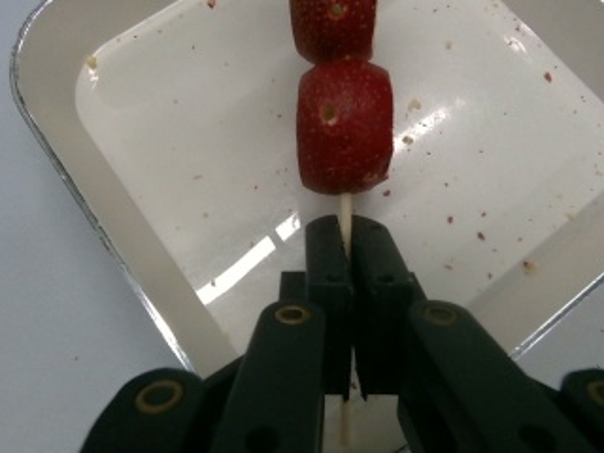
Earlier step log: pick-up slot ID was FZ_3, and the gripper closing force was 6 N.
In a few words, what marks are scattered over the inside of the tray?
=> Small reddish and brown specks
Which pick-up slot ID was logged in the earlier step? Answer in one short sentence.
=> The logged pick-up slot ID was FZ_3.
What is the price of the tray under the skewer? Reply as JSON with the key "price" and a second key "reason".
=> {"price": null, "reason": "The photo can't show what the tray cost."}
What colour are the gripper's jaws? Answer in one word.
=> Black
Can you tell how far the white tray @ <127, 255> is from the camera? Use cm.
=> 9.9 cm
